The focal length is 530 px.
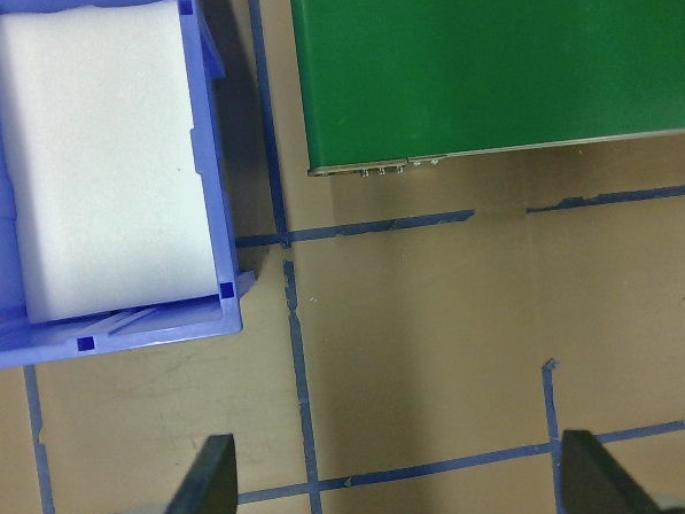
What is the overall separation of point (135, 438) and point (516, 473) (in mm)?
362

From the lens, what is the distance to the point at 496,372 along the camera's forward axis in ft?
1.67

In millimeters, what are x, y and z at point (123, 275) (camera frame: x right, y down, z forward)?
(-185, 16, 452)

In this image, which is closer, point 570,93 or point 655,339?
point 570,93

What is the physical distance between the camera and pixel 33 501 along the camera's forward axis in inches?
19.17

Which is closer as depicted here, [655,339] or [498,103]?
[498,103]

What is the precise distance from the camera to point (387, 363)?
0.50 metres

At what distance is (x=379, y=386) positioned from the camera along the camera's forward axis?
0.50 m

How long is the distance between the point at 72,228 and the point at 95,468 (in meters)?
0.22

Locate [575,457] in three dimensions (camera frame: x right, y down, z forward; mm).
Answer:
(57, 49, 130)

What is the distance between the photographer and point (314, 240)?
0.50 meters

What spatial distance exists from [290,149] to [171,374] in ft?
0.77

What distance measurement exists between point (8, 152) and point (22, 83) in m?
0.06

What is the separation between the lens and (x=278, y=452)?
499mm

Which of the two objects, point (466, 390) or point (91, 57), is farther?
point (466, 390)

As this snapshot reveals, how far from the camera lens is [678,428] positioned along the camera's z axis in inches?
20.59

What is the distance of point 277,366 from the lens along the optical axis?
1.632ft

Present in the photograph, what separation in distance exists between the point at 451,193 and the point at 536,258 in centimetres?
10.5

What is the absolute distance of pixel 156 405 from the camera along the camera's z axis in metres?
0.49

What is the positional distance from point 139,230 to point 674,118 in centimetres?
46.0

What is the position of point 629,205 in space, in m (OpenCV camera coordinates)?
(0.281, -0.050, 0.514)
